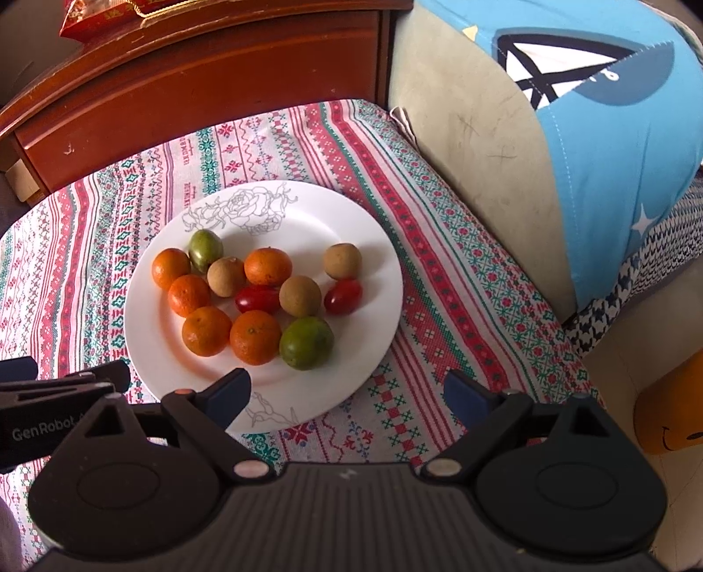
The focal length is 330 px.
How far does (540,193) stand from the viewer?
0.676 feet

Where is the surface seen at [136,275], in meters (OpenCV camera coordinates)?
(-0.174, -0.017, 0.227)

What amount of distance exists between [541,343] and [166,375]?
0.869ft

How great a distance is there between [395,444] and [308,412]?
57mm

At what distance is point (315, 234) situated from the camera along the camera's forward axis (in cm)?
26.1

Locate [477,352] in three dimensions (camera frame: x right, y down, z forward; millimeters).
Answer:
(89, 38, 211)

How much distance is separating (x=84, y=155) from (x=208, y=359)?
1.002 feet

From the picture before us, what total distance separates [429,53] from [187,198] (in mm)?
288

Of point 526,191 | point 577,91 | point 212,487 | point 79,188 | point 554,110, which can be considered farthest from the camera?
point 79,188

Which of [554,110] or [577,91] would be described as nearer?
[577,91]

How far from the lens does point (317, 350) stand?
0.186m

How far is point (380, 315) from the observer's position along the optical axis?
0.216 metres

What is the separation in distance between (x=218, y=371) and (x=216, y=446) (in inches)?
6.00

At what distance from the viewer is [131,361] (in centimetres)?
19.0

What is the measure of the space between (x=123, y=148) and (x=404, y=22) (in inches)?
13.94

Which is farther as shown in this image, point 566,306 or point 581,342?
point 581,342

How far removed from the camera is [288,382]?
196 millimetres

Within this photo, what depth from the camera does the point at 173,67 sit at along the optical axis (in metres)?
0.237

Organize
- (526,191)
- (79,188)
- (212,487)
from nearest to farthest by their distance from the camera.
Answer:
(212,487), (526,191), (79,188)

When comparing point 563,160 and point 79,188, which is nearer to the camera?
point 563,160

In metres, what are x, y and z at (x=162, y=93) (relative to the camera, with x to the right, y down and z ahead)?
(-0.198, -0.216, 0.256)

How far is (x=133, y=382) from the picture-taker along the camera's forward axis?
0.654ft

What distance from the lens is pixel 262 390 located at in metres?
0.192
